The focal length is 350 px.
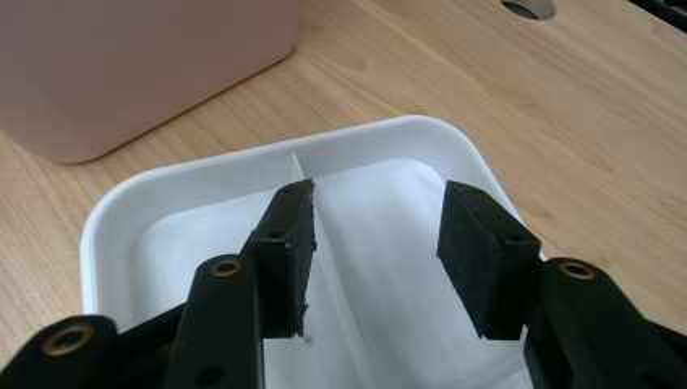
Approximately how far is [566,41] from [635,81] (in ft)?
0.18

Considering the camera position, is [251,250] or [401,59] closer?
[251,250]

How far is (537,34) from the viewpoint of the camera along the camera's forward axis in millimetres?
259

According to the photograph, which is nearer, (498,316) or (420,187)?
(498,316)

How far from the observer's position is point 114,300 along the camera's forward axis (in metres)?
0.12

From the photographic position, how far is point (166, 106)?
0.17m

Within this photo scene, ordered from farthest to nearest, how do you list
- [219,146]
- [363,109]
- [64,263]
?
1. [363,109]
2. [219,146]
3. [64,263]

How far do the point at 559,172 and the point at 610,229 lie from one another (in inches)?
1.50

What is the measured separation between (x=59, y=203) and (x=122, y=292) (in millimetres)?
55

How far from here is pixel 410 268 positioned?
0.16 metres

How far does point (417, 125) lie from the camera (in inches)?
6.60

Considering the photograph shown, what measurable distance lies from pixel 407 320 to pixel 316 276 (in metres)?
0.04

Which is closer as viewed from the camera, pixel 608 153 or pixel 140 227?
pixel 140 227

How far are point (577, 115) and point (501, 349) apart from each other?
0.524ft

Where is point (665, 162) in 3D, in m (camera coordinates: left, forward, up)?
(-0.195, 0.212, 0.019)

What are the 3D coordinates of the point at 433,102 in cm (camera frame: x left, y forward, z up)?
(-5.4, 20.9, 5.4)

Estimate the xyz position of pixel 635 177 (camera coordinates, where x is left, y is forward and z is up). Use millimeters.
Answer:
(-170, 203, 10)

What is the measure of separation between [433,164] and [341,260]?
0.07 metres

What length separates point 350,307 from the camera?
14.6cm

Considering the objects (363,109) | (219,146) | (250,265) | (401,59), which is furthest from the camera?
(401,59)

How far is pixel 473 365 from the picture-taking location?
0.465 ft

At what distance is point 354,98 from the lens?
0.20 meters

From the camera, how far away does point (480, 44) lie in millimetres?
243
